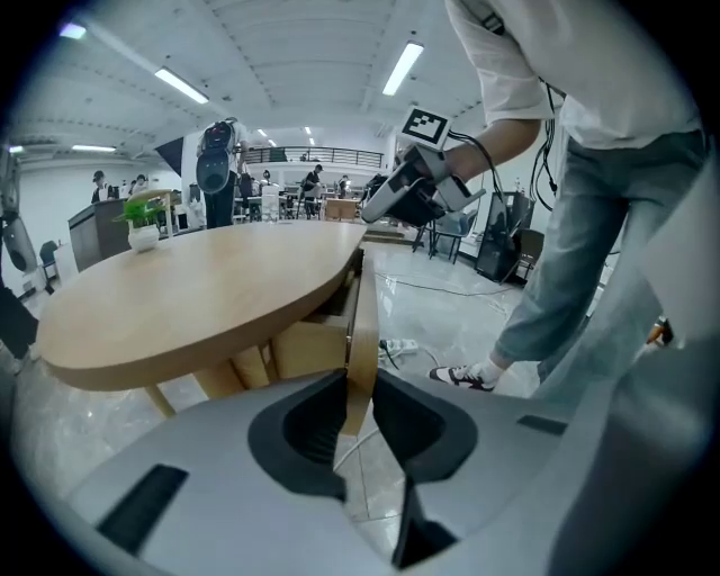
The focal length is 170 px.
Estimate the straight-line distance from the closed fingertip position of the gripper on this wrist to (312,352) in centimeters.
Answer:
4.3

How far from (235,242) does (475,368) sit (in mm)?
700

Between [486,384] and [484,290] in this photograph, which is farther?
[484,290]

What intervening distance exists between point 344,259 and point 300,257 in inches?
1.93

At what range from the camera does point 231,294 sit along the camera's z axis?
0.09 metres

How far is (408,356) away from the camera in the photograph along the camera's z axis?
660 millimetres

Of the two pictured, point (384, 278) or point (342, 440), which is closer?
point (342, 440)

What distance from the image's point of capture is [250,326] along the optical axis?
2.97 inches

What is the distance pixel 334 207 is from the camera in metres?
3.20

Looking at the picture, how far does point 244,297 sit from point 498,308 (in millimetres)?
1593

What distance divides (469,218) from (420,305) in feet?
5.81

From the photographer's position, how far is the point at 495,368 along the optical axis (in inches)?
16.37

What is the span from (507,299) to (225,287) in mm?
1944

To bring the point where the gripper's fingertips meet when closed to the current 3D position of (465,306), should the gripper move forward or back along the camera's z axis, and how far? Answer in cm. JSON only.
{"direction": "forward", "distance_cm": 101.3}

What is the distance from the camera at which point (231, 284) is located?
10.6 centimetres

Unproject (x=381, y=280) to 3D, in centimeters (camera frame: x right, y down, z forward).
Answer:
(20.0, -5.7, 144.4)

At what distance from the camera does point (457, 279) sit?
65.92 inches

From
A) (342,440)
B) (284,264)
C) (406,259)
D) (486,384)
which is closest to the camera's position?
(284,264)

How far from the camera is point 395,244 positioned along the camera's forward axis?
3286 mm

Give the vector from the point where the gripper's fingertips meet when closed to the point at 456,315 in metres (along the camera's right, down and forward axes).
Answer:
(0.620, 0.129, 0.889)

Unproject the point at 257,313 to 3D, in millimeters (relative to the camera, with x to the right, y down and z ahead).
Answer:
(-52, 14, 80)

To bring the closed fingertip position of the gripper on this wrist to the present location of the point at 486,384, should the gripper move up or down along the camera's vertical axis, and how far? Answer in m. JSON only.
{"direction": "down", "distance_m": 0.257}

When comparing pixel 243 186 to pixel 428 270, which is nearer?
pixel 428 270

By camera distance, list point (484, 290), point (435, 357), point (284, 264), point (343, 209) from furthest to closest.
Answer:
point (343, 209) → point (484, 290) → point (435, 357) → point (284, 264)

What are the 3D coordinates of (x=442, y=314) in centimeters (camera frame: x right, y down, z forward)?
(52.8, 17.1, 99.7)

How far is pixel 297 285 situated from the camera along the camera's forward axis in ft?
0.38

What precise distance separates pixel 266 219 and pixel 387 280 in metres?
1.07
